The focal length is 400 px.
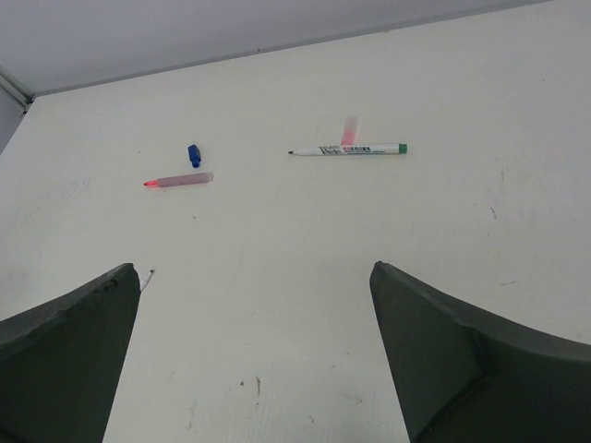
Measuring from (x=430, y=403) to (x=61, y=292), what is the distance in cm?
50.5

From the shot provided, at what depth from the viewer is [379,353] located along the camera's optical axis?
34.2 cm

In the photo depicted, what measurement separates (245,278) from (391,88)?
0.938ft

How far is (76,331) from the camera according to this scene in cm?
9.4

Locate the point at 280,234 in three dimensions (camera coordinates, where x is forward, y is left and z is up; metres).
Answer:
(0.430, 0.018, -0.014)

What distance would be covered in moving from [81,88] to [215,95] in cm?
33.1

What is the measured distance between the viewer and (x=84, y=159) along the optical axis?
0.609 metres

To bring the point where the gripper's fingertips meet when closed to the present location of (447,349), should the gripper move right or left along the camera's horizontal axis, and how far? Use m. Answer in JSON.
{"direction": "right", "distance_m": 0.050}

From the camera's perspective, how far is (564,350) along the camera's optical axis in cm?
7.6

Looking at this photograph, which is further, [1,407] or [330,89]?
[330,89]

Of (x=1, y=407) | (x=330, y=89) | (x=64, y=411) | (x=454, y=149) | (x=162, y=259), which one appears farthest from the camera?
(x=330, y=89)

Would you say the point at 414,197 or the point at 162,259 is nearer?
the point at 414,197

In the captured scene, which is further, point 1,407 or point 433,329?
point 433,329

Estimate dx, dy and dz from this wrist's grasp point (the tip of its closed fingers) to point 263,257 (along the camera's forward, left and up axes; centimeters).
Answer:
(27.3, 2.0, -2.0)

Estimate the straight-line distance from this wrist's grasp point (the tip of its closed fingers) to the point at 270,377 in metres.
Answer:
0.241

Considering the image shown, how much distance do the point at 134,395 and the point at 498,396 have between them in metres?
0.392

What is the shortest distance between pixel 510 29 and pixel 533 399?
528 millimetres

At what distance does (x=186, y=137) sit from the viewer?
0.558 metres

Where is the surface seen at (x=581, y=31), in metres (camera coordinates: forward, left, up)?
(0.452, -0.302, 0.202)

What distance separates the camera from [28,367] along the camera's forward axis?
0.073 m

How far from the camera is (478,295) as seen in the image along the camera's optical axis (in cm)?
34.5

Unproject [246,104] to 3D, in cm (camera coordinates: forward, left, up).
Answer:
(55.6, 7.0, 16.4)

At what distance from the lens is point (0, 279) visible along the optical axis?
52.7 cm

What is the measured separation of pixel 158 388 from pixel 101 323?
1.024 ft

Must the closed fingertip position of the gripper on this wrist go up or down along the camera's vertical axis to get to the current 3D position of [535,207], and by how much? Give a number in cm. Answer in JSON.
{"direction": "up", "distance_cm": 3.2}

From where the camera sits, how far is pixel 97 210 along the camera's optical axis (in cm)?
53.7

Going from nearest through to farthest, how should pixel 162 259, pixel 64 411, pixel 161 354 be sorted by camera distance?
pixel 64 411
pixel 161 354
pixel 162 259
